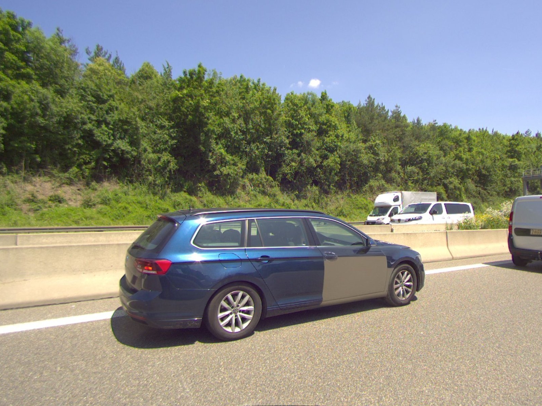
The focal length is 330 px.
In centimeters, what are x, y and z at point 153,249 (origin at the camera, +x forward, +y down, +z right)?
(346, 46, -120)

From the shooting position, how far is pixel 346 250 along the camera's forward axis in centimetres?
450

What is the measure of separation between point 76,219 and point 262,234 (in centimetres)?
2501

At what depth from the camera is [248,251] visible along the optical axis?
3.83 meters

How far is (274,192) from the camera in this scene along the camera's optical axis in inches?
1555

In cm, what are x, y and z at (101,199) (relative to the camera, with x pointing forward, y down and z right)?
(3009, -33, -1483)

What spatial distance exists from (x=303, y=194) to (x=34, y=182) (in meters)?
28.2

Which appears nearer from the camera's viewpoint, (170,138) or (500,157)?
(170,138)

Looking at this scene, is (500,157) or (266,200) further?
(500,157)

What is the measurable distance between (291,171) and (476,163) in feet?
134

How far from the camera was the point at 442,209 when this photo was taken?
16362mm

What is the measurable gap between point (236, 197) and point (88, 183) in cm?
1426

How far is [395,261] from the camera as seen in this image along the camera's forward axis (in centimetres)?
502

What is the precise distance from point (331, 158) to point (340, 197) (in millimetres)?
6511

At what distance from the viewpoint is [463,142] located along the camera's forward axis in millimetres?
60431

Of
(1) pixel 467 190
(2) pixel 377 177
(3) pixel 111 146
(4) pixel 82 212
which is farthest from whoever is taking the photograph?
(1) pixel 467 190

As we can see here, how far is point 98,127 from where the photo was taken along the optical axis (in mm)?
30891

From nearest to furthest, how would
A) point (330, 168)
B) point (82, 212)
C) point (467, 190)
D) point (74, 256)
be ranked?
1. point (74, 256)
2. point (82, 212)
3. point (330, 168)
4. point (467, 190)

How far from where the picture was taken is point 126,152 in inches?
1281

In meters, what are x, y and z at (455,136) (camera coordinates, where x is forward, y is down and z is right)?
(61.08, -12.05, 34.73)

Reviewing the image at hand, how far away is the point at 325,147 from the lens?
4538 centimetres

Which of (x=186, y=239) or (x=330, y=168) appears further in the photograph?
(x=330, y=168)

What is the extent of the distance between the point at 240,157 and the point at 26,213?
23.2m
